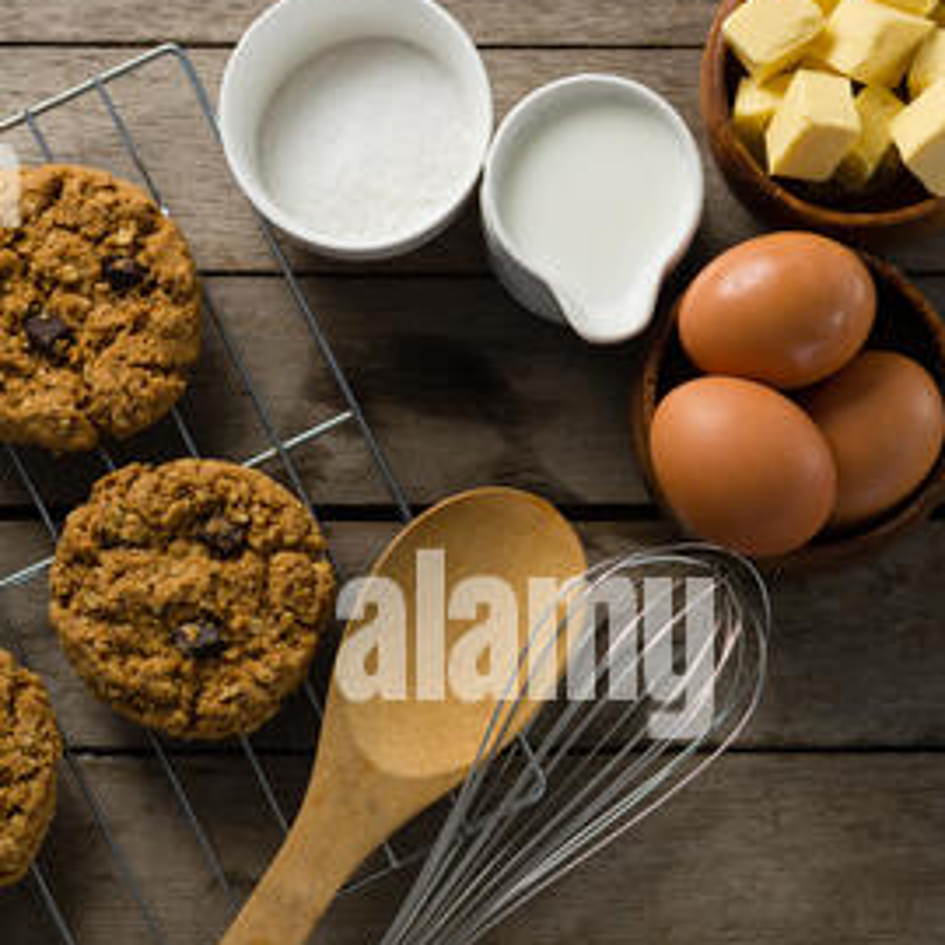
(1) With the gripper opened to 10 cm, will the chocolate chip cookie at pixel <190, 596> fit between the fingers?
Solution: yep
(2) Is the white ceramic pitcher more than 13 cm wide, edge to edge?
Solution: nope
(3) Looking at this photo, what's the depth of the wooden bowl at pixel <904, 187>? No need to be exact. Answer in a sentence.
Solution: Measured from the camera, the wooden bowl at pixel <904, 187> is 70 cm away.
